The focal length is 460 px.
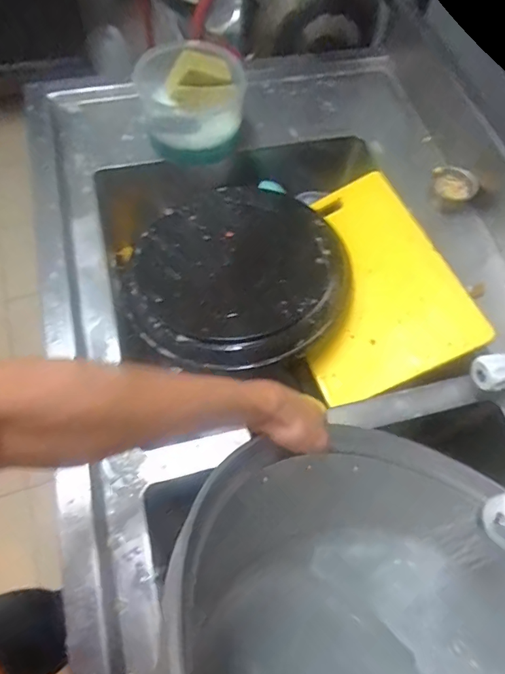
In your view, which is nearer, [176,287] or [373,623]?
[373,623]

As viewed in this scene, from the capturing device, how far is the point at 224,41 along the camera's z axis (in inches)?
40.55

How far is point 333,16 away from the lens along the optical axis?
914 millimetres

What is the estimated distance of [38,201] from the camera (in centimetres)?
73.6

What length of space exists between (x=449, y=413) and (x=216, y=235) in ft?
1.392

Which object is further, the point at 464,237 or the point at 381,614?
the point at 464,237

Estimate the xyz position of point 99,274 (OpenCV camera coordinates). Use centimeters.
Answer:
(-22.2, -9.1, 67.3)

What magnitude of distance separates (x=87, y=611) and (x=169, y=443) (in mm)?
197

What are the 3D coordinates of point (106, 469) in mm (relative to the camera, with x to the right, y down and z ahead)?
(-174, 158, 552)

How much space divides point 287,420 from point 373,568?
0.255m

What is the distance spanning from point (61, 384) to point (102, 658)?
1.154 feet

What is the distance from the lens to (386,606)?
1.741 feet

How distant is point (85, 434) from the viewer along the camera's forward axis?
318mm

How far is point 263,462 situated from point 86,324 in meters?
0.345

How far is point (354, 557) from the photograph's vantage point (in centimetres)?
54.0

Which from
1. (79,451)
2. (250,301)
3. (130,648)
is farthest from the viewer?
(250,301)

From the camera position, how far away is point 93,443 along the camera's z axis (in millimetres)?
326

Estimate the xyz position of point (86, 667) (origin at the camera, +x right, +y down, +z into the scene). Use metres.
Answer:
(-0.168, 0.336, 0.471)

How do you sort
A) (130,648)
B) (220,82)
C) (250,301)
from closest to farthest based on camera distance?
1. (130,648)
2. (250,301)
3. (220,82)

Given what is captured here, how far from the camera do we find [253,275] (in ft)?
2.170

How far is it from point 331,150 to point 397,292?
35.0 cm

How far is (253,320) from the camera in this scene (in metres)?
0.616

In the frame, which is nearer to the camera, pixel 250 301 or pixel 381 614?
pixel 381 614
